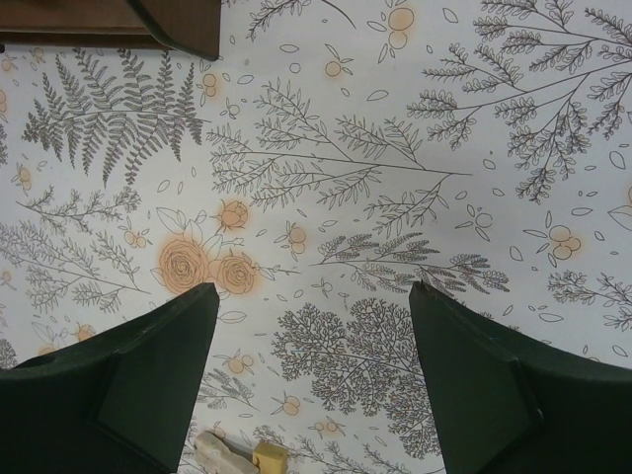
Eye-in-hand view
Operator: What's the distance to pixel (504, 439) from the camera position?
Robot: 75 mm.
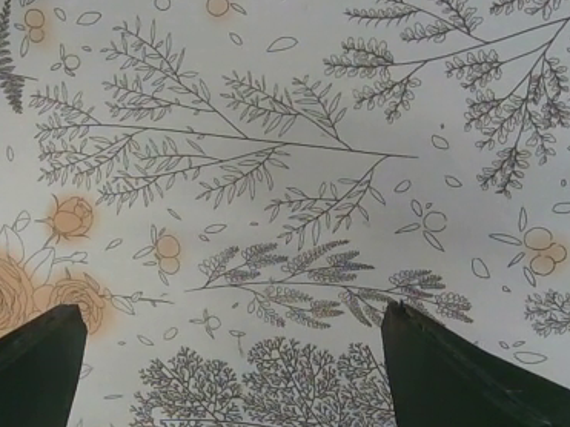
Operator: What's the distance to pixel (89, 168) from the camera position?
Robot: 249 mm.
